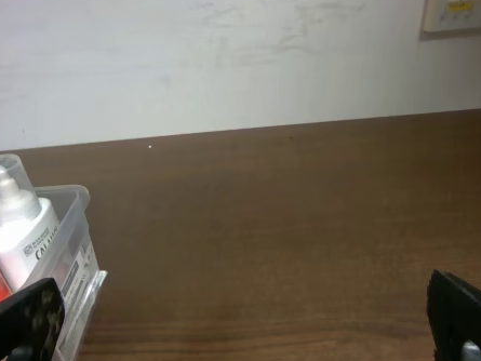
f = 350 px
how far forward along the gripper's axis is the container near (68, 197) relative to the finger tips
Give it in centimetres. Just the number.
18.0
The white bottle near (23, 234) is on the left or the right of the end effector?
left
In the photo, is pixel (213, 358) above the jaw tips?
no
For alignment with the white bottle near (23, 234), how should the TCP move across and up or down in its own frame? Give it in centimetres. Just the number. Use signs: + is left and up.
[14.6, -7.2]
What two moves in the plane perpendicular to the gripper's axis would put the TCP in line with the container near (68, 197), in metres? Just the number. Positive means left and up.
[0.135, -0.070]
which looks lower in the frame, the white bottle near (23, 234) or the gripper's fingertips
the gripper's fingertips
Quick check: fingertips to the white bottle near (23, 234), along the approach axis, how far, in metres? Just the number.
0.130
